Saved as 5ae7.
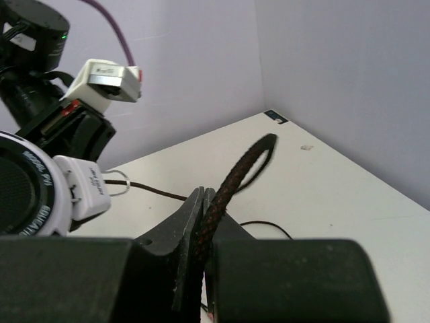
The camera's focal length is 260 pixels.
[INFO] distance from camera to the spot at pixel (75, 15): 63 centimetres
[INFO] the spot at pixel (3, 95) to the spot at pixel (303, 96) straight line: 67 centimetres
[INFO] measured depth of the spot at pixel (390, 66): 46 centimetres
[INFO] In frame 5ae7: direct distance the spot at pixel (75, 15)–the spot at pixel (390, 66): 70 centimetres
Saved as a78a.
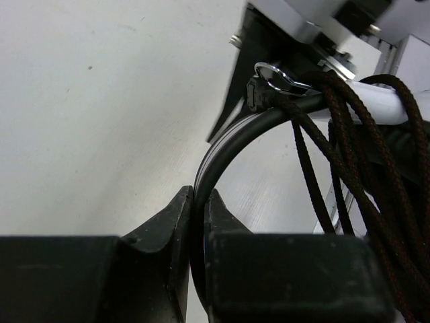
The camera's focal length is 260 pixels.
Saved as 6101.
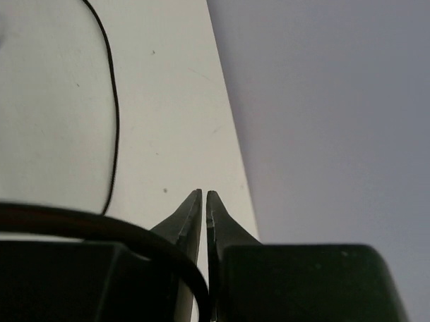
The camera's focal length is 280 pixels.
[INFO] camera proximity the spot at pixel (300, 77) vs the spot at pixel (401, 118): the spot at pixel (401, 118)
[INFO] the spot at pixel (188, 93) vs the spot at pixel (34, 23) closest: the spot at pixel (34, 23)
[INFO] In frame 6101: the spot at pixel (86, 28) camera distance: 33 centimetres
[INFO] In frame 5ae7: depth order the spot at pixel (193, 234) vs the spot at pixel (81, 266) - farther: the spot at pixel (193, 234)
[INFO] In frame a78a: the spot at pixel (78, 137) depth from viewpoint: 42 centimetres
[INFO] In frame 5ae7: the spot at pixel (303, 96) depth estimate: 73 centimetres
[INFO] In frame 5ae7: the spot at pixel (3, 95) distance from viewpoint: 28 centimetres
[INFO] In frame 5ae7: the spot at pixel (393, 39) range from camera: 44 centimetres
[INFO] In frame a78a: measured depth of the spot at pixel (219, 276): 3 centimetres
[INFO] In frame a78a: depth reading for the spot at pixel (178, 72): 49 centimetres
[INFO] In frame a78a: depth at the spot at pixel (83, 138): 42 centimetres
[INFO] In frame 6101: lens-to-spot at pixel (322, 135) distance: 48 centimetres
